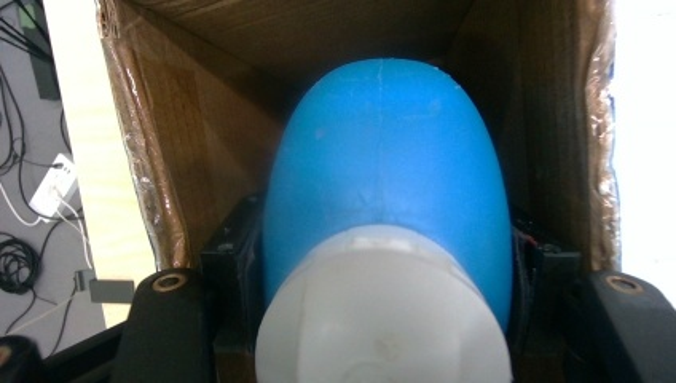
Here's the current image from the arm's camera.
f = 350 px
Q: Please report the distance between the lens and the spot at pixel (94,91). Roughly is fine. Say it as you would aloud.
A: Twenty-nine centimetres
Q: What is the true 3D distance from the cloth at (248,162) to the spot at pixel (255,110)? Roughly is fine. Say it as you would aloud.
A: Not in the image
Q: Can you tell if the white cap at (383,311) is more than 10 centimetres away from the camera? Answer yes or no.
A: No
